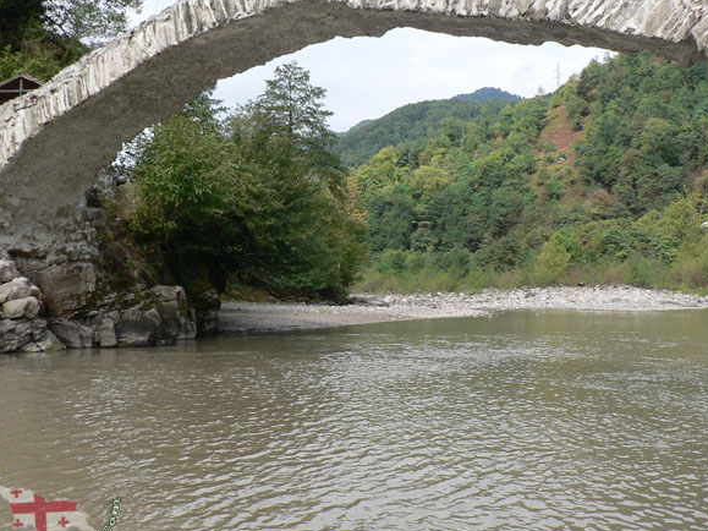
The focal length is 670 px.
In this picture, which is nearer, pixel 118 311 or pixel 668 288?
pixel 118 311

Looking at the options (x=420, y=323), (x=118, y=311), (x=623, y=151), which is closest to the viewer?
(x=118, y=311)

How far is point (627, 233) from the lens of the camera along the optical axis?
136ft

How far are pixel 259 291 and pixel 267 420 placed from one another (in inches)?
684

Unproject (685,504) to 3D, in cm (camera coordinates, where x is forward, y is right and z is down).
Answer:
(364, 182, 131)

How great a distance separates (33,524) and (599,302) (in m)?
27.5

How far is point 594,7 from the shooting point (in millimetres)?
5547

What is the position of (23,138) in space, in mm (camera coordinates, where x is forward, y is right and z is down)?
(9539, -4563, -1757)

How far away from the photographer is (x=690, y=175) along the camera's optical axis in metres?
50.3

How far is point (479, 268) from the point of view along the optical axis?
136ft

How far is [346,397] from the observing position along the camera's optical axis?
6.81 meters

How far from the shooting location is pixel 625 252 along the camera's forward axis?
3971 cm

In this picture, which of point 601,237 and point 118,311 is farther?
point 601,237

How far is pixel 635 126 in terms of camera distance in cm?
5761

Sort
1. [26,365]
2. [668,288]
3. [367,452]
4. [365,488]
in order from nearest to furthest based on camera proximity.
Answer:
1. [365,488]
2. [367,452]
3. [26,365]
4. [668,288]

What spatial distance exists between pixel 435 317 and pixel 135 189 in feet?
30.5

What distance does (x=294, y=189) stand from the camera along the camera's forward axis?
15.8 metres

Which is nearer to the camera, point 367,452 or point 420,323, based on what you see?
point 367,452

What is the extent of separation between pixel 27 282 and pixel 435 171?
54.9 meters

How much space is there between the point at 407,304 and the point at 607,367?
1952 centimetres

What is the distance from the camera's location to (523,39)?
21.1 ft

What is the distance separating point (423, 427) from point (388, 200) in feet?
174

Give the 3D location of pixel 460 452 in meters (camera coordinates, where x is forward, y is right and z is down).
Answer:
(4.78, 0.76, 1.32)
